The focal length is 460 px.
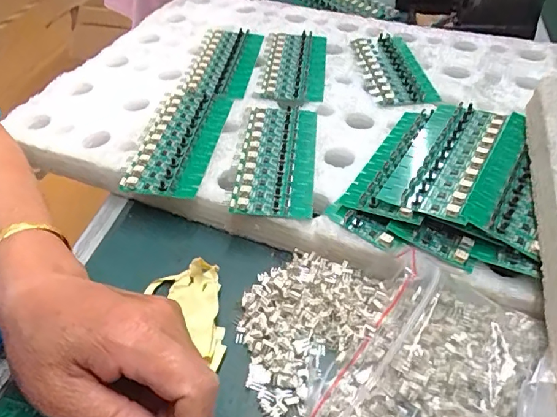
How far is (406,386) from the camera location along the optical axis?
0.274m

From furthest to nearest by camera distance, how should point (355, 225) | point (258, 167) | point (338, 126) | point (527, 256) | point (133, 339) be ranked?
point (338, 126), point (258, 167), point (355, 225), point (527, 256), point (133, 339)

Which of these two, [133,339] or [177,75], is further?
[177,75]

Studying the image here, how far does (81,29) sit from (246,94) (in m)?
1.465

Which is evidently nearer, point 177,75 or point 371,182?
point 371,182

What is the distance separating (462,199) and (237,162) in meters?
0.176

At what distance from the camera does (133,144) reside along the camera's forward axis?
1.326ft

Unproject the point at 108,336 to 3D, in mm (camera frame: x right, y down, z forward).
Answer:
(-75, 56, 204)

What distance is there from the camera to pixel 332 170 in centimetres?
38.3

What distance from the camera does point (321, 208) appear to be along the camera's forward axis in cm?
35.7

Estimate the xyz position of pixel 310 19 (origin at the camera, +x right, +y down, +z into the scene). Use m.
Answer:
(0.040, -0.237, 0.583)

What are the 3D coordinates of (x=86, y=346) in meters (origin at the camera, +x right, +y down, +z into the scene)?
(-0.084, 0.060, 0.203)

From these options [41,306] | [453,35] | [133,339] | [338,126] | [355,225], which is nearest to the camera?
[133,339]

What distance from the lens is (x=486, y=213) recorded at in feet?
0.998

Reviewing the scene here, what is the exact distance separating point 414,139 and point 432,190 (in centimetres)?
6.8

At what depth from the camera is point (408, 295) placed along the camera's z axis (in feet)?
1.028

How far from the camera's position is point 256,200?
0.352 meters

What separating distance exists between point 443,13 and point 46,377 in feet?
2.027

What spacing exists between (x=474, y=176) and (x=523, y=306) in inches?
3.66

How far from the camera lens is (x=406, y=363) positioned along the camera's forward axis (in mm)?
283

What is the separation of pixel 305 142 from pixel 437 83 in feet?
0.587

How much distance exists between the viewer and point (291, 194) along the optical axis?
0.357 meters

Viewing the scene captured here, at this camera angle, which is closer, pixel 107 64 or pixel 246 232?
pixel 246 232
